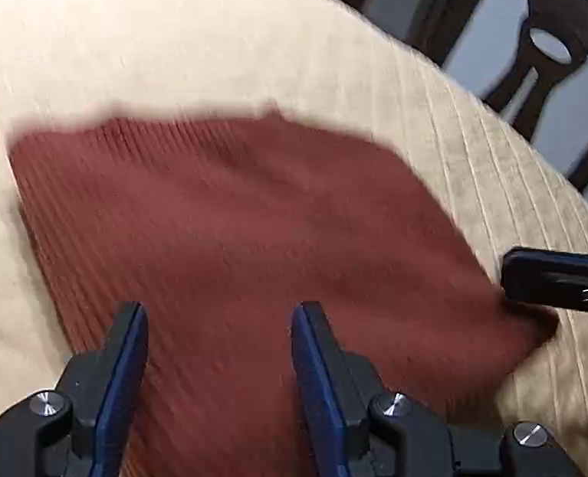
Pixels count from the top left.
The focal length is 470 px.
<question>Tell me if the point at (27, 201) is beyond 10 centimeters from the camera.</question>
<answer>yes</answer>
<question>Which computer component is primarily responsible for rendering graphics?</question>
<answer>The graphics processing unit (GPU).</answer>
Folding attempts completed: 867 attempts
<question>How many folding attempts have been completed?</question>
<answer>A total of 867 folding attempts have been completed.</answer>
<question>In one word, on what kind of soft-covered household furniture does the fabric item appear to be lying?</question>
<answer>Bed</answer>
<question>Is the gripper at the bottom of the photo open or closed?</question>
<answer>It is open.</answer>
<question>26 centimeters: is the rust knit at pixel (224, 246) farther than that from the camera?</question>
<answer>no</answer>
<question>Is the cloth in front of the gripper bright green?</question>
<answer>No, it is reddish-brown.</answer>
